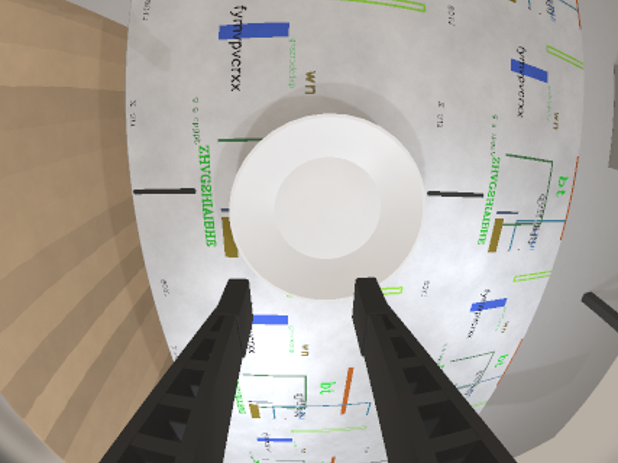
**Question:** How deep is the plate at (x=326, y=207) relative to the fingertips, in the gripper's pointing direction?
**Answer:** 17.5 cm

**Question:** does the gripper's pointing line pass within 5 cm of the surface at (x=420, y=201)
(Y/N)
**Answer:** N

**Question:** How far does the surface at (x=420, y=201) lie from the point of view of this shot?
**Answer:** 26.1 cm

